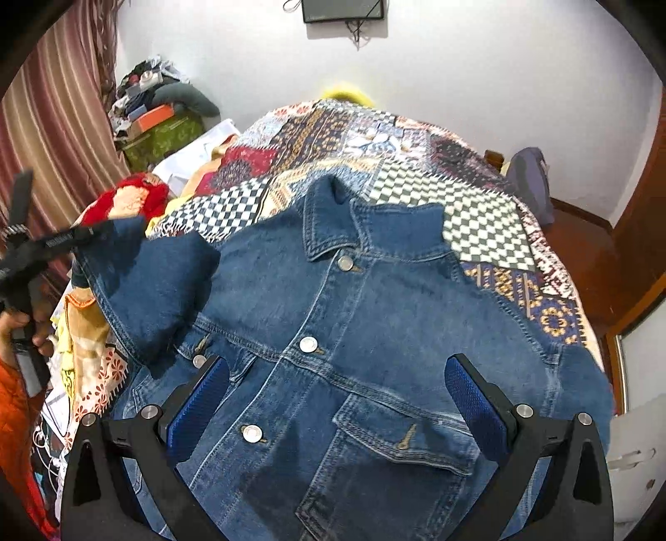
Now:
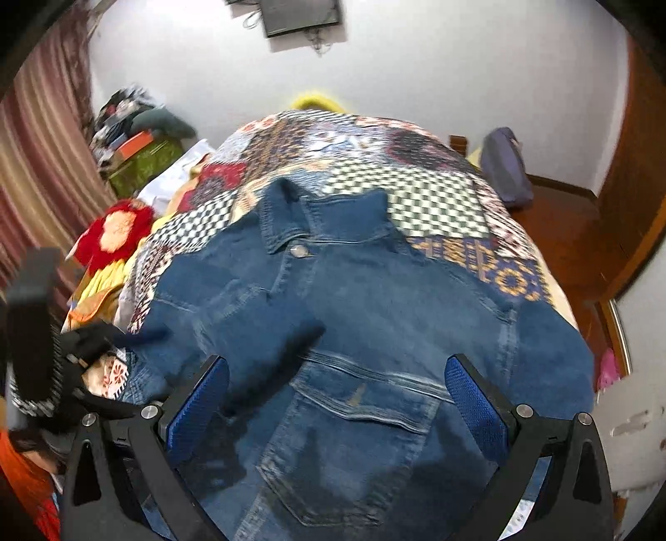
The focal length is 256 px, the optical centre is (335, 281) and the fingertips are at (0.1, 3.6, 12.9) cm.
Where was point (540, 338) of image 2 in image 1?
[579, 385]
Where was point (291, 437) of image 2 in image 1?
[335, 481]
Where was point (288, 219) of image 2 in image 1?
[337, 225]
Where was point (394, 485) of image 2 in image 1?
[436, 527]
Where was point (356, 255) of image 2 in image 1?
[408, 277]
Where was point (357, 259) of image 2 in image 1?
[409, 282]
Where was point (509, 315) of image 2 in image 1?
[553, 359]
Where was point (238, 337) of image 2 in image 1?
[271, 355]
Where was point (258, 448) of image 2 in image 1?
[298, 492]
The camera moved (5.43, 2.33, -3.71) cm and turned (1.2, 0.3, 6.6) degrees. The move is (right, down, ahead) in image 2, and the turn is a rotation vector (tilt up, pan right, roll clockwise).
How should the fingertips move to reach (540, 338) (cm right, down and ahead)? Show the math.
In image 1: (579, 385)
Lens distortion: too large to triangulate
Depth by eye ≈ 18.5 cm
Right of the camera ≈ 19.9 cm
Down from the camera ≈ 5.5 cm
Offset = (right, down, depth) - fingertips = (19.9, 5.5, 18.5) - (0.1, 3.6, 12.9) = (19.8, 1.9, 5.6) cm
Between the fingers? no
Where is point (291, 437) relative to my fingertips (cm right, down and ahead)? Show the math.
In image 1: (335, 481)
Lens distortion: too large to triangulate
Depth by eye ≈ 19.1 cm
Right of the camera ≈ -3.8 cm
Down from the camera ≈ 13.6 cm
Offset = (right, down, depth) - fingertips = (-3.8, 13.6, 19.1) - (0.1, 3.6, 12.9) = (-3.9, 10.0, 6.2) cm
Between the fingers? no
